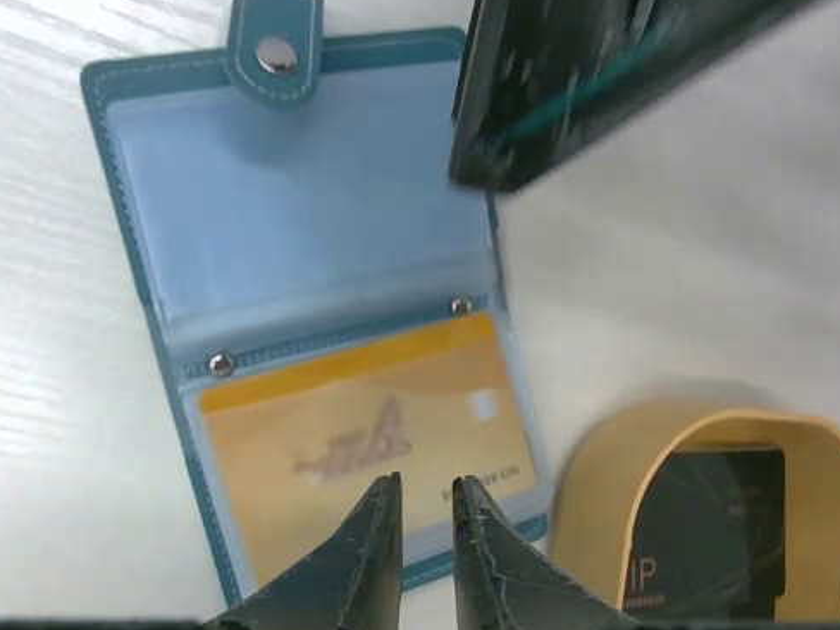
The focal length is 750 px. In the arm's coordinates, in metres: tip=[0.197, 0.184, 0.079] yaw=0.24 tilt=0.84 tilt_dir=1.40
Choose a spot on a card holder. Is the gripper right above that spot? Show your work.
Card holder: pixel (312, 248)
Going straight down, the gripper lands at: (344, 442)
Offset right in the image ~ -0.003 m
Offset up in the image ~ 0.052 m
Image right, in the arm's axes = (cos(yaw), sin(yaw)) = (cos(0.24), sin(0.24)) = (0.971, 0.238)
Image up, in the arm's axes = (-sin(yaw), cos(yaw)) = (-0.238, 0.971)
Move = offset right * image right + offset up * image up = -0.003 * (0.971, 0.238) + 0.052 * (-0.238, 0.971) = (-0.015, 0.050) m
Target = tip + move = (0.197, 0.184) + (-0.015, 0.050) = (0.182, 0.234) m
Distance to move = sqrt((-0.015)**2 + 0.050**2) = 0.052 m
Lined up (within 0.02 m)? 0.052 >= 0.02, so no
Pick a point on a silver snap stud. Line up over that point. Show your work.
Silver snap stud: pixel (277, 59)
Going straight down, the gripper lands at: (344, 442)
Offset right in the image ~ -0.019 m
Offset up in the image ~ 0.090 m
Image right, in the arm's axes = (cos(yaw), sin(yaw)) = (cos(0.24), sin(0.24)) = (0.971, 0.238)
Image up, in the arm's axes = (-sin(yaw), cos(yaw)) = (-0.238, 0.971)
Move = offset right * image right + offset up * image up = -0.019 * (0.971, 0.238) + 0.090 * (-0.238, 0.971) = (-0.040, 0.083) m
Target = tip + move = (0.197, 0.184) + (-0.040, 0.083) = (0.157, 0.267) m
Distance to move = sqrt((-0.040)**2 + 0.083**2) = 0.092 m
Already lined up (within 0.02 m)? 0.092 >= 0.02, so no
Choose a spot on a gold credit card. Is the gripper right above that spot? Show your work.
Gold credit card: pixel (398, 403)
Going straight down, the gripper lands at: (344, 442)
Offset right in the image ~ 0.016 m
Offset up in the image ~ 0.010 m
Image right, in the arm's axes = (cos(yaw), sin(yaw)) = (cos(0.24), sin(0.24)) = (0.971, 0.238)
Image up, in the arm's axes = (-sin(yaw), cos(yaw)) = (-0.238, 0.971)
Move = offset right * image right + offset up * image up = 0.016 * (0.971, 0.238) + 0.010 * (-0.238, 0.971) = (0.013, 0.014) m
Target = tip + move = (0.197, 0.184) + (0.013, 0.014) = (0.210, 0.198) m
Distance to move = sqrt(0.013**2 + 0.014**2) = 0.019 m
Lined up (within 0.02 m)? 0.019 < 0.02, so yes
